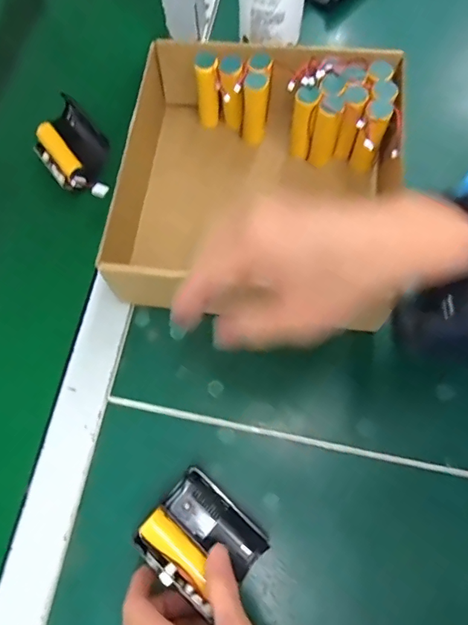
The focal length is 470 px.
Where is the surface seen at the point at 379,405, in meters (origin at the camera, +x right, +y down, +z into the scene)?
(0.117, 0.076, 0.391)

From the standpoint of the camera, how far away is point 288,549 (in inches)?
14.01

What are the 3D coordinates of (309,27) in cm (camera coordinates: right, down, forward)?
(8.8, -33.7, 56.0)

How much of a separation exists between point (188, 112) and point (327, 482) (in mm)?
380

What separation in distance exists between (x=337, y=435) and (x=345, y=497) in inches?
1.84

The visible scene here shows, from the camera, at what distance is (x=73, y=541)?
34.6 cm

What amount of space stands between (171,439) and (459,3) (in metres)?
0.599

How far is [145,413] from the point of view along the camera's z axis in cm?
38.7

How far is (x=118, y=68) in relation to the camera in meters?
0.939

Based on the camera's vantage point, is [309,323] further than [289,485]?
No

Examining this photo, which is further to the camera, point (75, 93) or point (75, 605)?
point (75, 93)

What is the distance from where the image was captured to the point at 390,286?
0.808 ft

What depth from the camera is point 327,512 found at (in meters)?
0.368

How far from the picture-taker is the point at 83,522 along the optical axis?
13.83 inches

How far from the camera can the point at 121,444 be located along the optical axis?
0.379 m

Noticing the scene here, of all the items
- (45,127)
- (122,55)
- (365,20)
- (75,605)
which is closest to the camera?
(75,605)

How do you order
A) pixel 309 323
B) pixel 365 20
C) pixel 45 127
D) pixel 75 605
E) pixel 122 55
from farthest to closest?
pixel 122 55
pixel 365 20
pixel 45 127
pixel 75 605
pixel 309 323

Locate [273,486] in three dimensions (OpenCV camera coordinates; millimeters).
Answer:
(30, 137, 371)

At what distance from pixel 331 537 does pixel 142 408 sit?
0.177 meters

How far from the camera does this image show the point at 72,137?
18.31 inches

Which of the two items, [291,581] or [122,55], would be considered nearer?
[291,581]

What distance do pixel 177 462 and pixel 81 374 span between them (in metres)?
0.113

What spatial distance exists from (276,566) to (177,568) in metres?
0.078
